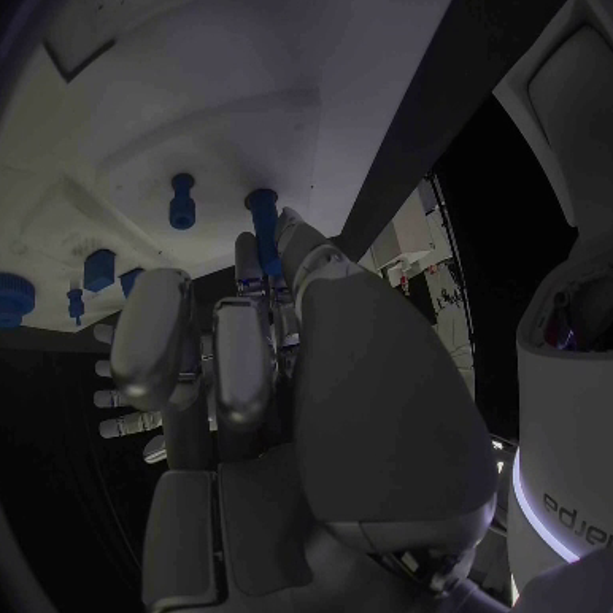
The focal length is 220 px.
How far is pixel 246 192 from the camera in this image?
12.4cm

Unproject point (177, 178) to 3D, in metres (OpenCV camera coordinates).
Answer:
(-0.066, -0.051, 0.090)

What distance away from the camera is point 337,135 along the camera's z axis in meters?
0.108

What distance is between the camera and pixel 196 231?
142 millimetres

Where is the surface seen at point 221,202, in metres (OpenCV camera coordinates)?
(-0.054, -0.052, 0.124)

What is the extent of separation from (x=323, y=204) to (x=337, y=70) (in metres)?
0.104

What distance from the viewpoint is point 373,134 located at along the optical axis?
112 millimetres

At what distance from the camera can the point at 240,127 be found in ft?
0.265

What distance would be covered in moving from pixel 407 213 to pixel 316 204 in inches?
59.96

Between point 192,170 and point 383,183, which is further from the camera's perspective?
point 383,183

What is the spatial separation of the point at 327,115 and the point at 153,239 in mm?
130

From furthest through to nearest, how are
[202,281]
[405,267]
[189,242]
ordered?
[405,267] > [202,281] > [189,242]

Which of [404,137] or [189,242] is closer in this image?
[404,137]

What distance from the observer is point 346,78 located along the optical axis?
0.075 m

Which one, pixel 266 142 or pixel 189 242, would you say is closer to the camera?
pixel 266 142

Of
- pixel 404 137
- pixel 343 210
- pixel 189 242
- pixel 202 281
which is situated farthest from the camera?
pixel 202 281

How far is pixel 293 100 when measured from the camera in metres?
0.078

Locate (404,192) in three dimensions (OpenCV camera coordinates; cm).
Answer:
(10.1, -9.7, 19.7)

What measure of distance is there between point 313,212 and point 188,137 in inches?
4.78

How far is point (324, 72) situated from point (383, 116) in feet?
0.156

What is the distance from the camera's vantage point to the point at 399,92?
0.279 feet

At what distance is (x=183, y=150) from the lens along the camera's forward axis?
3.12 inches

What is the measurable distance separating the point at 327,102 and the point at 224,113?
4.9 cm
